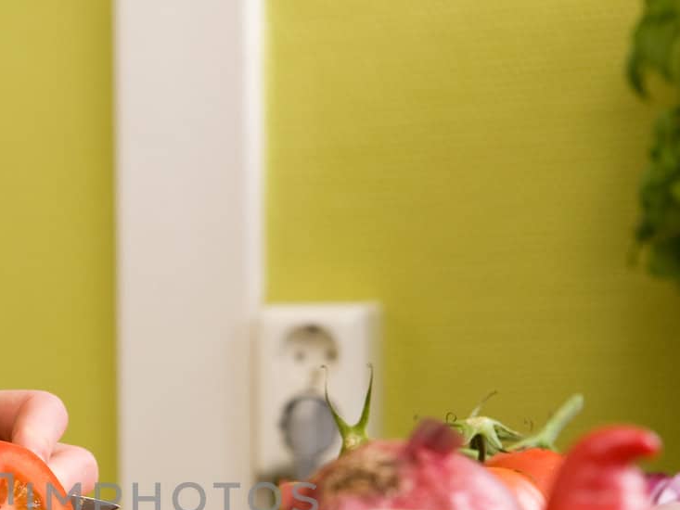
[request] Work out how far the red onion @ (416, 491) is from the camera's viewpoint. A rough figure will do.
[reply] 69 cm.
